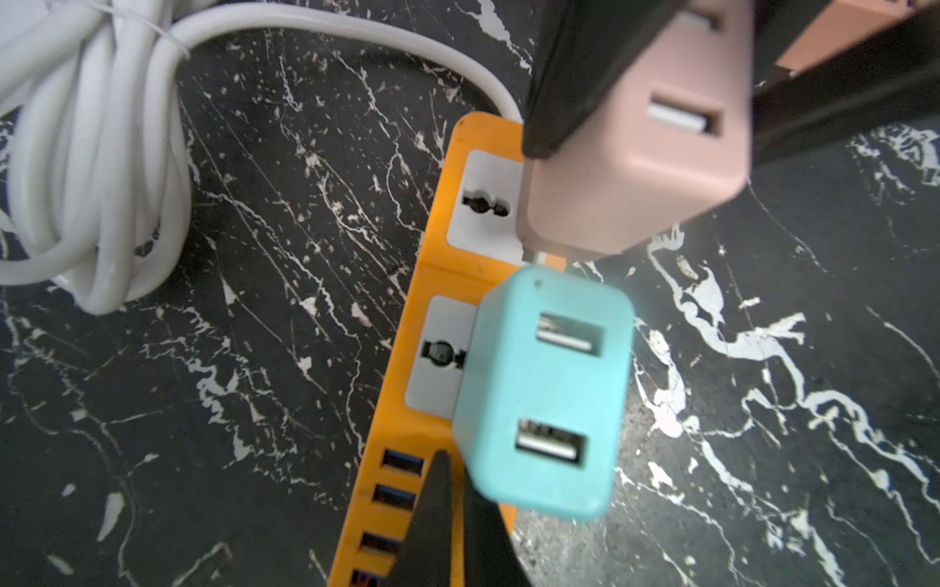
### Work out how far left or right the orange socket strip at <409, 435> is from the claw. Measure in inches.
Left by 0.5in.

